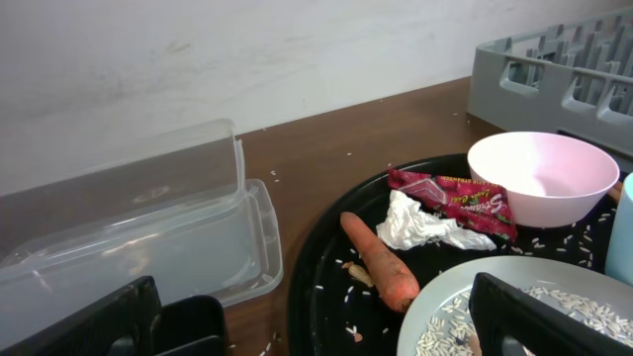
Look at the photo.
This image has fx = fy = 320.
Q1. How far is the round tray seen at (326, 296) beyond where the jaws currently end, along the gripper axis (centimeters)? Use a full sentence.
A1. The gripper's remaining advance to be level with the round tray seen at (326, 296) is 13.2 centimeters.

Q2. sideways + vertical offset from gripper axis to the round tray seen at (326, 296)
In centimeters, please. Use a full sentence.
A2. For the TCP to aim directly at the round tray seen at (326, 296), the required in-plane correction is 0.9 centimeters right and 14.0 centimeters down.

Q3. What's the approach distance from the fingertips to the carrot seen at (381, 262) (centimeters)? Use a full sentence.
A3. The forward offset of the carrot seen at (381, 262) from the gripper's fingertips along the tool axis is 13.5 centimeters.

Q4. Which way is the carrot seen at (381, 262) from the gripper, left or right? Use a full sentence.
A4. In the photo, the carrot seen at (381, 262) is found to the right of the gripper.

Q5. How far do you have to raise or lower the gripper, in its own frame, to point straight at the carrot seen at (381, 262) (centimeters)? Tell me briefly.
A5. You'd move 10.5 centimeters down.

